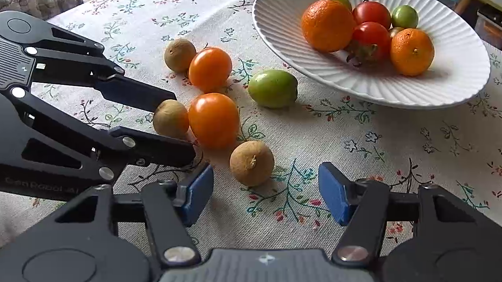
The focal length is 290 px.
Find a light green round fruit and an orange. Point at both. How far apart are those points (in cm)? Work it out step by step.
Light green round fruit: at (271, 87), depth ≈ 19.4 cm
Orange: at (328, 23), depth ≈ 20.3 cm
Gap in the image plane ≈ 6.2 cm
Depth gap = 20.3 - 19.4 = 0.9 cm
Total distance = sqrt(gap in the image plane^2 + depth gap^2) = sqrt(6.2^2 + 0.9^2) = 6.3 cm
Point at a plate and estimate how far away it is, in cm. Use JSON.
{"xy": [457, 75], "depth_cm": 18.9}
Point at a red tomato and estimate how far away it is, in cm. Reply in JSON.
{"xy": [369, 11], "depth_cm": 24.1}
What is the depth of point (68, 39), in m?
0.16
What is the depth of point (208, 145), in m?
0.17
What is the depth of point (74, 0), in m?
0.34
